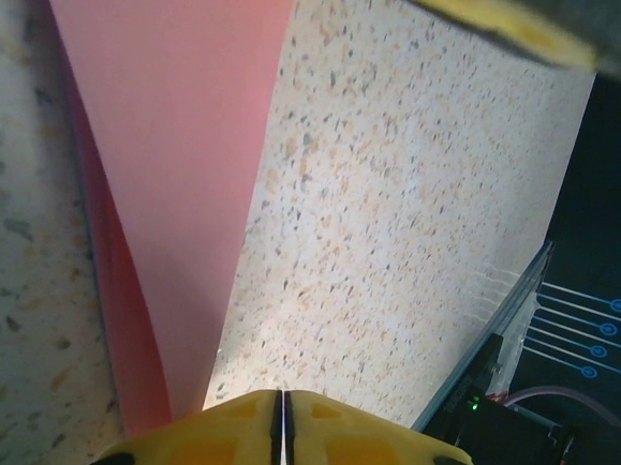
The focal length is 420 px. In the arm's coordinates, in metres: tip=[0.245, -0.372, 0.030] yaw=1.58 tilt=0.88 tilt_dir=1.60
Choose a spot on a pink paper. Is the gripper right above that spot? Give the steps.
Pink paper: at (176, 74)
Going straight down, the gripper lands at: (226, 373)
Error right in the image ≈ -0.008 m
Error up in the image ≈ 0.069 m
Image right, in the arm's axes = (cos(yaw), sin(yaw)) = (cos(1.58), sin(1.58)) = (-0.009, 1.000)
Image up, in the arm's axes = (-sin(yaw), cos(yaw)) = (-1.000, -0.009)
Move = error right · image right + error up · image up = -0.008 · (-0.009, 1.000) + 0.069 · (-1.000, -0.009) = (-0.069, -0.009) m
Goal = tip + move = (0.245, -0.372) + (-0.069, -0.009) = (0.176, -0.381) m
Length of the move = √((-0.069)² + (-0.009)²) = 0.070 m
Lined up (within 0.02 m)? 0.070 ≥ 0.02, so no
